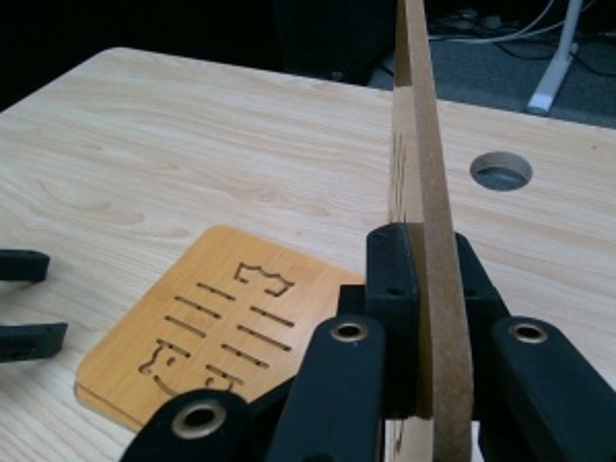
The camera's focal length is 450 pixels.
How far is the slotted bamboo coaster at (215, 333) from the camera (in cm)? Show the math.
True size ~ 14.2 cm
Edges: (131, 426), (296, 253)
Size in the image = sqrt((296 - 131)**2 + (426 - 253)**2) = 239 px
Distance from the camera = focal length * true size / size in the image = 450 * 14.2 / 239 = 26.7 cm
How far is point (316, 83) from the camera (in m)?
0.483
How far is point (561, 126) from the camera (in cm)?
39.5
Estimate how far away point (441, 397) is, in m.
0.065
